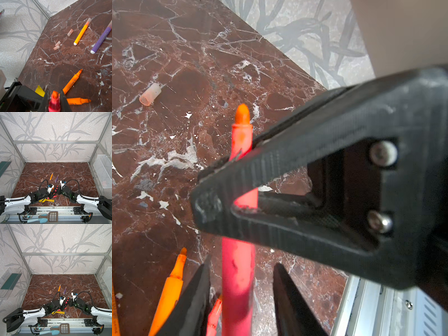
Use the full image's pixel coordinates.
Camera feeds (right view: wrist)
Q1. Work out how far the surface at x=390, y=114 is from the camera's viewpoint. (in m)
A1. 0.060m

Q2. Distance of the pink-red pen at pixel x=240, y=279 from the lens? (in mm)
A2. 77mm

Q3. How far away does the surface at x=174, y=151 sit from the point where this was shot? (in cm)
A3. 22.9cm

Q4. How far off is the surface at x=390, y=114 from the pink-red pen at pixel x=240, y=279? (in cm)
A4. 7.6cm

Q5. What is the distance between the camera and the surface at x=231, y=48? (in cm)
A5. 44.7cm

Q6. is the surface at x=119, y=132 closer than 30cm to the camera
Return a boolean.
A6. true

